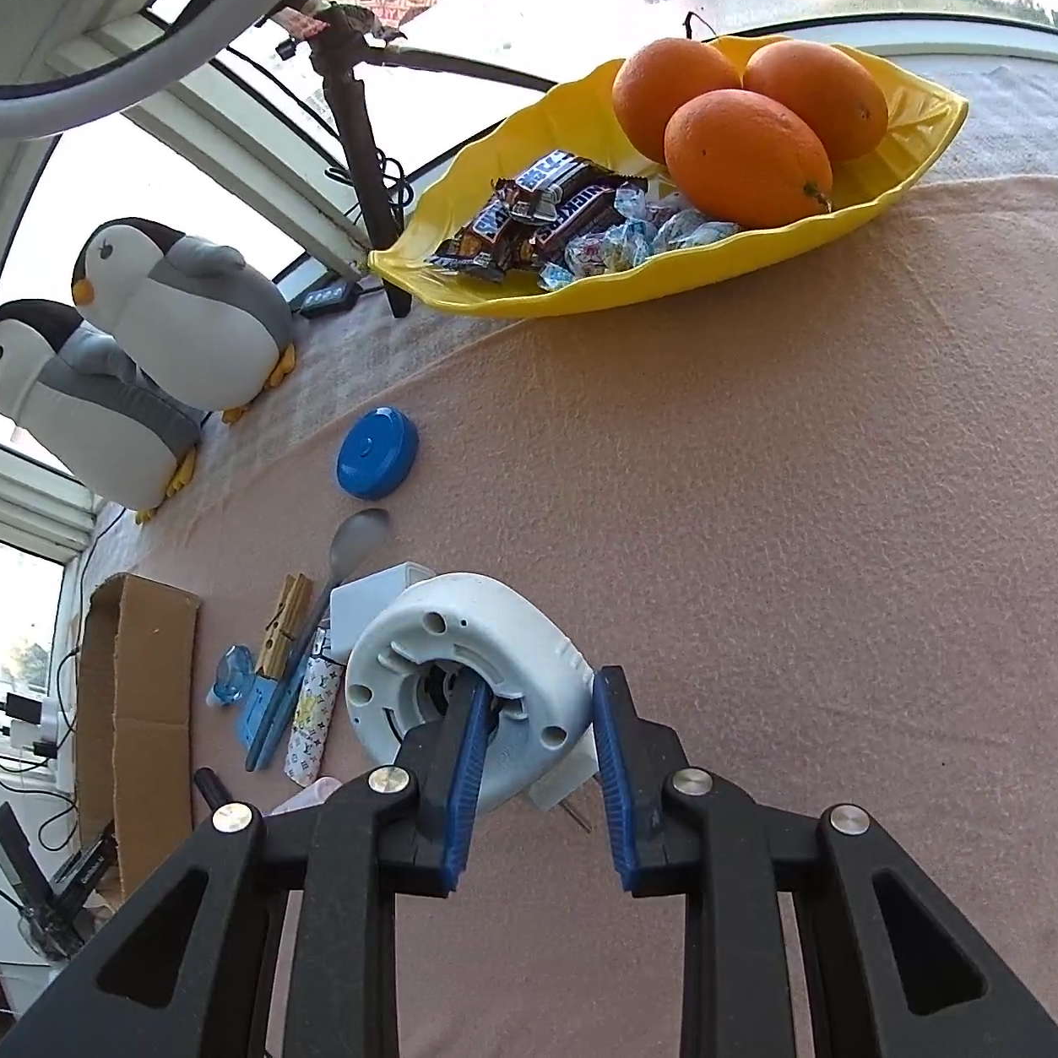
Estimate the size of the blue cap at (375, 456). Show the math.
Actual size ≈ 4.9 cm
Endpoints: (356, 496), (399, 410)
Apparent size = √((399 − 356)² + (496 − 410)²) = 96 px
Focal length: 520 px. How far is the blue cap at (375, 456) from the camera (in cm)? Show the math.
Distance = focal length × actual size / apparent size = 520 × 4.9 / 96 = 26.5 cm
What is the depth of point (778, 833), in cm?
6.5
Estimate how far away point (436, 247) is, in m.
0.248
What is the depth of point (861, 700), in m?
0.131
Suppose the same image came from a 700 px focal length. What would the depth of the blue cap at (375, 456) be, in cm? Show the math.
Distance = focal length × actual size / apparent size = 700 × 4.9 / 96 = 35.7 cm
